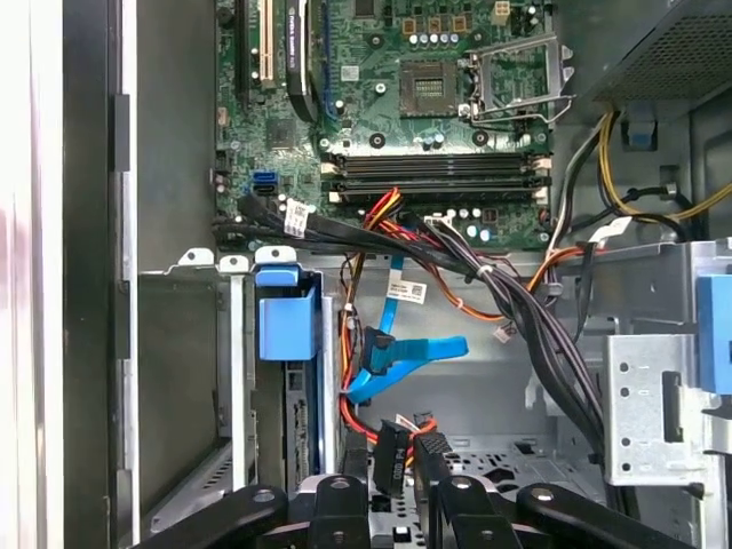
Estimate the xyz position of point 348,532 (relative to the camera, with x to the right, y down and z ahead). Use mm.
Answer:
(-3, 49, 87)

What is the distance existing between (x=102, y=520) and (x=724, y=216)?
38.5 centimetres

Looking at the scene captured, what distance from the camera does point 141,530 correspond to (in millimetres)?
188

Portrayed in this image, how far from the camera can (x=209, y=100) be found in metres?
0.327

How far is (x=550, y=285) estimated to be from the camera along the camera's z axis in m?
0.295

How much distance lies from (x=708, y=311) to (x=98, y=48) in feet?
0.854

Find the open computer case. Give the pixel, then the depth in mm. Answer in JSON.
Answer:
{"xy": [92, 286], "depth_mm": 177}

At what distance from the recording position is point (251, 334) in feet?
0.652

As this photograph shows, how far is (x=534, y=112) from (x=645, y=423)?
222 millimetres

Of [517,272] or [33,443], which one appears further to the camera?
[33,443]

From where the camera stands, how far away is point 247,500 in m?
0.103

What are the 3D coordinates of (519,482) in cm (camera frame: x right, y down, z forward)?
(9.7, 12.6, 28.0)

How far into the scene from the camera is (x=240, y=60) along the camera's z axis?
33.1cm

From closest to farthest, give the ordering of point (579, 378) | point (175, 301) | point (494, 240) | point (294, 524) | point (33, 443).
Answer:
point (294, 524)
point (579, 378)
point (175, 301)
point (494, 240)
point (33, 443)

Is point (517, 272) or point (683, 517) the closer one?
point (683, 517)

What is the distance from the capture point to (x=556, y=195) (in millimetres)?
331

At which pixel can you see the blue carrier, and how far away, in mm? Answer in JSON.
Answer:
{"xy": [286, 327], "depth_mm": 191}

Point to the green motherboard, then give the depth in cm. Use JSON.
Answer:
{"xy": [434, 114], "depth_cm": 32.9}

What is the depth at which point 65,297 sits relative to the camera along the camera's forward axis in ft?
0.581

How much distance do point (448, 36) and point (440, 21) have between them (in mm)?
12
